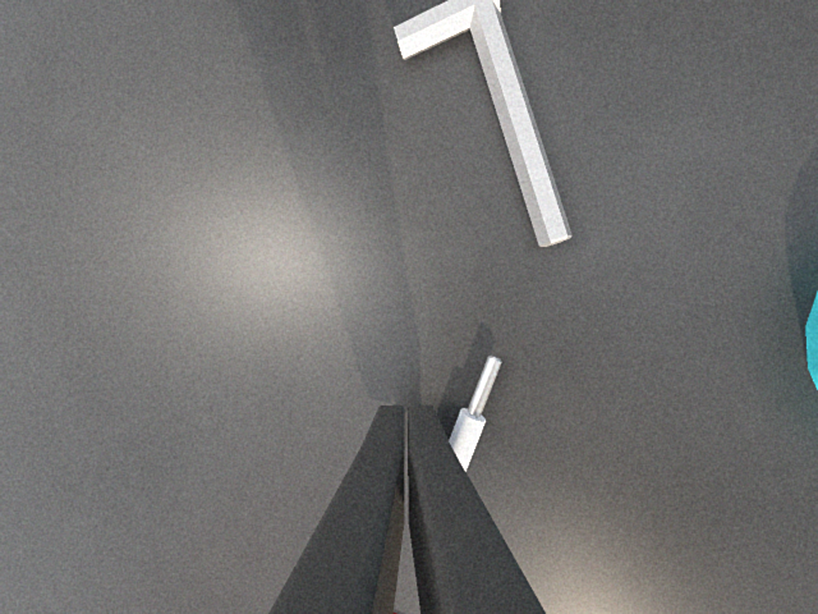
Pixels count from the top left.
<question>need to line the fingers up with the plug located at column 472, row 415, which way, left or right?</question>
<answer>Right</answer>
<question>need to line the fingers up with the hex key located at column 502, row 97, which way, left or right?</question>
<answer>Right</answer>
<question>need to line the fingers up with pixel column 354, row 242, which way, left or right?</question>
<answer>Left</answer>
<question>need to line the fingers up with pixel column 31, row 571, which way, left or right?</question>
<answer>Left</answer>
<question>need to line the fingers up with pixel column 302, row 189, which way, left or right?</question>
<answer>Left</answer>
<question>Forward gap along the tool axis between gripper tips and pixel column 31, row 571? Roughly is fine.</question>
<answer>4 cm</answer>
